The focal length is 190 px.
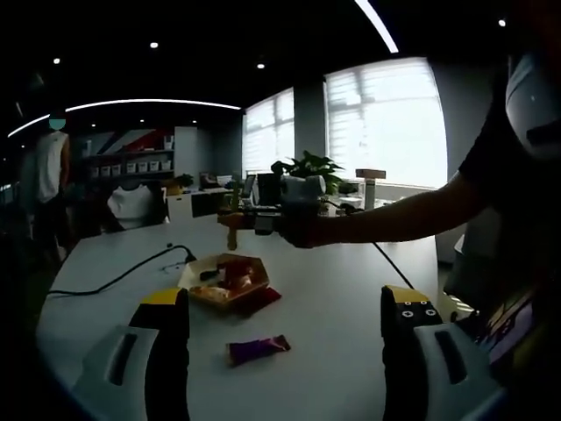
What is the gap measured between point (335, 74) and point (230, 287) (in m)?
3.008

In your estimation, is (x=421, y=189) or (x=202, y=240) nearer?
(x=202, y=240)

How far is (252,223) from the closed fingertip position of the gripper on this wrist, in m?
0.192

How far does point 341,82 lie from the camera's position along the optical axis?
2171 millimetres

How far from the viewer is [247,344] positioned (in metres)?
0.205

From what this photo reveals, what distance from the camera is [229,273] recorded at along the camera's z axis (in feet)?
1.291

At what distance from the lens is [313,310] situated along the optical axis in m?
0.301

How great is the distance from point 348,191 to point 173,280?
178.8 cm

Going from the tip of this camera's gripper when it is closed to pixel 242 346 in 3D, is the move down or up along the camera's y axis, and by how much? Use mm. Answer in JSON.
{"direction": "down", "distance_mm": 143}

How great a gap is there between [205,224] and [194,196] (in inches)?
81.17

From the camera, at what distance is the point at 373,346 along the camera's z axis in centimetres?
19.6

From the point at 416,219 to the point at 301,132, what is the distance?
283.7 centimetres

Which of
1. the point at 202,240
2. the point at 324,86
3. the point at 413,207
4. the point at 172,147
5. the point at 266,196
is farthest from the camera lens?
the point at 172,147

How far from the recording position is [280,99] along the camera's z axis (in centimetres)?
307.4

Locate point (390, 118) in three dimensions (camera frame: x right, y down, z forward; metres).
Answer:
(1.327, -1.134, 1.850)

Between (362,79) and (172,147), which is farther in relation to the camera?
(172,147)

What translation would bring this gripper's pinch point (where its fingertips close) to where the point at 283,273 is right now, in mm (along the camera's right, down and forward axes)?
(-2, 112, 322)

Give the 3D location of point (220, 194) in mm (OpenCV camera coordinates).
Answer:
(-1080, -240, 2927)

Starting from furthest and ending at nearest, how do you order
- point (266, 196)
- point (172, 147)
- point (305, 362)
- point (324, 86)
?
point (172, 147)
point (324, 86)
point (266, 196)
point (305, 362)

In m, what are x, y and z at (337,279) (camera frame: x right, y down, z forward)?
(0.123, 0.169, 0.407)

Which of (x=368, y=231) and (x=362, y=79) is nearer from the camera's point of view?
(x=368, y=231)

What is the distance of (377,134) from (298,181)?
7.364 feet

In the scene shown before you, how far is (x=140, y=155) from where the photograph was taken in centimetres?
344.5

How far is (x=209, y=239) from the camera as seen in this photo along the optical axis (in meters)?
0.683

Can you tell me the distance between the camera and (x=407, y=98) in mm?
1614

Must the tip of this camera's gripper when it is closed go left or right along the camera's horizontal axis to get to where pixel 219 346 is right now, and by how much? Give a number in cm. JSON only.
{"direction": "left", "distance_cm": 9.7}

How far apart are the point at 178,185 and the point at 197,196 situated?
1.208 feet
